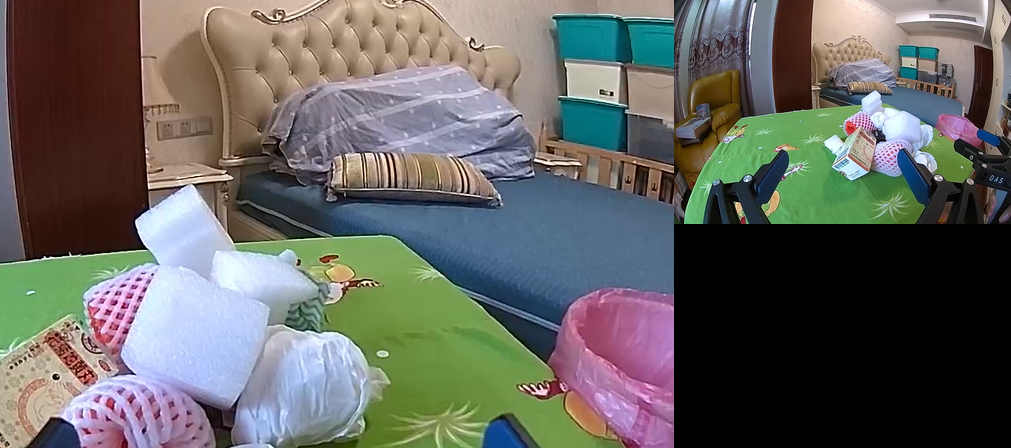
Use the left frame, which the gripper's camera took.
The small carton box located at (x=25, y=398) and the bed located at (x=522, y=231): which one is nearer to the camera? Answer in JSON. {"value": "small carton box"}
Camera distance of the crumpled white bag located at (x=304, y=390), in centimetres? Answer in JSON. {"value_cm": 23.6}
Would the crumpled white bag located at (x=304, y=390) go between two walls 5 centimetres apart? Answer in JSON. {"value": false}
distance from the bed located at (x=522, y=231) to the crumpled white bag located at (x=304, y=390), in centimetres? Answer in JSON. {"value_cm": 114.2}
